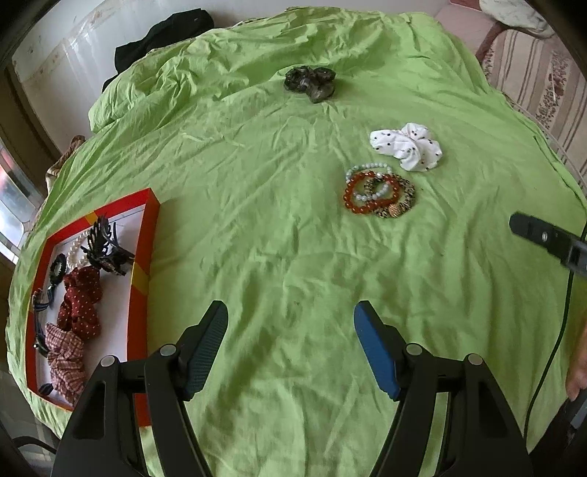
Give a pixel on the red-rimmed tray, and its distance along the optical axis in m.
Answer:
(x=146, y=235), 0.21 m
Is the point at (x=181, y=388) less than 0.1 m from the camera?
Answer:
yes
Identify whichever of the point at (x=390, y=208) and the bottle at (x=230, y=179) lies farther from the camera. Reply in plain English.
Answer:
No bottle in view, so I can't say.
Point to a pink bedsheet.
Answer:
I don't see a pink bedsheet.
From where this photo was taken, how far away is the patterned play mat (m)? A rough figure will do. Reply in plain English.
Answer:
The camera can't see the patterned play mat from here.
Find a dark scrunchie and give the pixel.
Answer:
(x=311, y=83)
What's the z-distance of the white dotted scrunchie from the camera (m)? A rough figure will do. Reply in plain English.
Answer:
The depth is 0.21 m.
